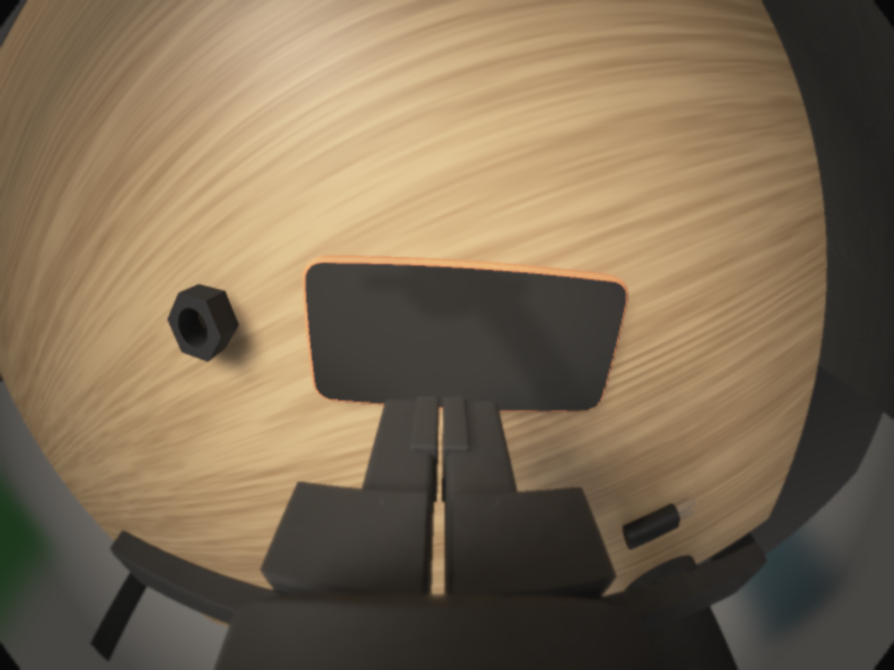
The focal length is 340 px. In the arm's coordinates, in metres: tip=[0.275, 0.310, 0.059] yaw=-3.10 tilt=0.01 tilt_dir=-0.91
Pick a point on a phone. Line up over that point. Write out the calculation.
Phone: pixel (461, 331)
Where the gripper would land: (443, 342)
Error right in the image ~ 0.008 m
Error up in the image ~ 0.005 m
Image right, in the arm's axes = (cos(yaw), sin(yaw)) = (cos(-3.10), sin(-3.10)) = (-0.999, -0.042)
Image up, in the arm's axes = (-sin(yaw), cos(yaw)) = (0.042, -0.999)
Move = error right * image right + error up * image up = 0.008 * (-0.999, -0.042) + 0.005 * (0.042, -0.999) = (-0.008, -0.005) m
Goal = tip + move = (0.275, 0.310) + (-0.008, -0.005) = (0.267, 0.305) m
Length of the move = sqrt((-0.008)**2 + (-0.005)**2) = 0.009 m
Lined up before moving (within 0.02 m)? 0.009 < 0.02, so yes
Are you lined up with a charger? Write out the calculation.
Charger: pixel (655, 524)
Where the gripper would land: (443, 342)
Error right in the image ~ 0.159 m
Error up in the image ~ -0.142 m
Image right, in the arm's axes = (cos(yaw), sin(yaw)) = (cos(-3.10), sin(-3.10)) = (-0.999, -0.042)
Image up, in the arm's axes = (-sin(yaw), cos(yaw)) = (0.042, -0.999)
Move = error right * image right + error up * image up = 0.159 * (-0.999, -0.042) + (-0.142) * (0.042, -0.999) = (-0.165, 0.135) m
Goal = tip + move = (0.275, 0.310) + (-0.165, 0.135) = (0.110, 0.445) m
Length of the move = sqrt((-0.165)**2 + 0.135**2) = 0.213 m
Lined up (within 0.02 m)? 0.213 >= 0.02, so no
